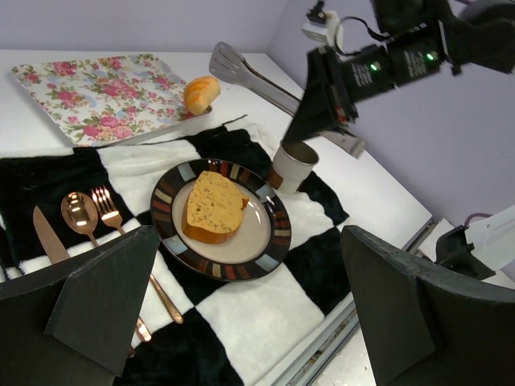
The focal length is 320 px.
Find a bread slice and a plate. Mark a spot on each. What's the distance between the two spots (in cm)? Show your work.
Bread slice: pixel (213, 213), depth ≈ 46.0 cm
Plate: pixel (258, 247), depth ≈ 48.3 cm
Difference in the image plane ≈ 8.4 cm
Depth difference = 48.3 − 46.0 = 2.3 cm
Distance = √(difference in the image plane² + depth difference²) = √(8.4² + 2.3²) = 8.7 cm
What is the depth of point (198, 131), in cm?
61.9
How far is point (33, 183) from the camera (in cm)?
39.6
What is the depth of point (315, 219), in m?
0.58
